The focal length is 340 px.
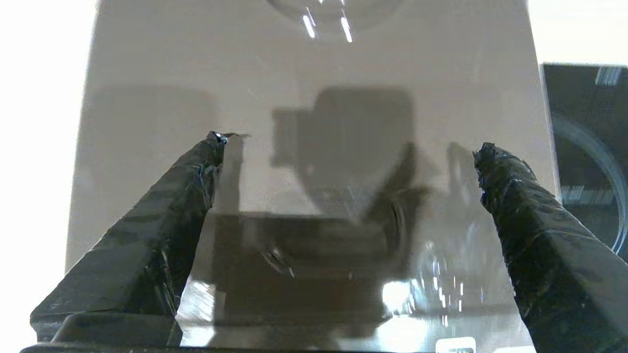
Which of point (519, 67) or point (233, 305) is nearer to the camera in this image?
point (233, 305)

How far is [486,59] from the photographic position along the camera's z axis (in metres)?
0.178

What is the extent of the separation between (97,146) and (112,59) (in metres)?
0.041

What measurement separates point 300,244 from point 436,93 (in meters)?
0.101

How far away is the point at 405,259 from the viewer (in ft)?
0.504

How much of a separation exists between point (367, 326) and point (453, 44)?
0.483 ft

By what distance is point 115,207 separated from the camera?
0.150 m

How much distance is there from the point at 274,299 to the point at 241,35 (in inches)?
4.98

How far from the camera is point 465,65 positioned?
0.577 ft

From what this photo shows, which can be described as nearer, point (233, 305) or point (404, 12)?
point (233, 305)

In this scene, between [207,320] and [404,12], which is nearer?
[207,320]

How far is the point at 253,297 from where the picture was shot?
0.468 feet

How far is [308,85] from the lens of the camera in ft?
0.546

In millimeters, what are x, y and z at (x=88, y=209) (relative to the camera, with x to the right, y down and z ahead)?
(-100, 15, 150)

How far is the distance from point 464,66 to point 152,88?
0.154 metres

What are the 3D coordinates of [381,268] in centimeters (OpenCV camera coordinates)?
(3.0, 4.1, 15.1)

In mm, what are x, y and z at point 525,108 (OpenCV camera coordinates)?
(108, -35, 173)

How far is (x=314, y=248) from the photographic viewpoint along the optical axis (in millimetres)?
148

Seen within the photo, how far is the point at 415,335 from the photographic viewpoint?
148 mm

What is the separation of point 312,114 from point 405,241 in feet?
0.242

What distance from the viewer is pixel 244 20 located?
0.170 m
